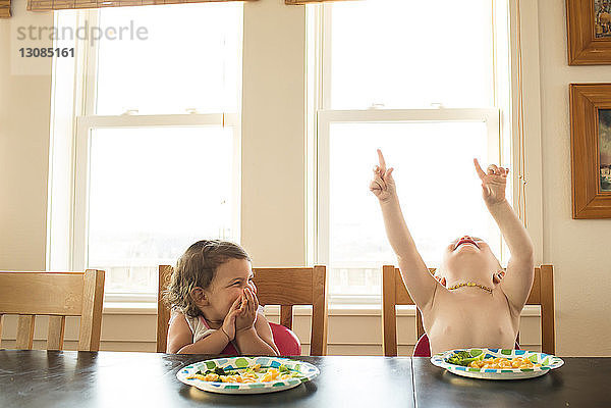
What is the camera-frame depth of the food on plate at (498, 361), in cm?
116.3
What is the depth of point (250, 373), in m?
1.077
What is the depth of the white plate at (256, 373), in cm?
109.4
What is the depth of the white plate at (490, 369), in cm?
113.3
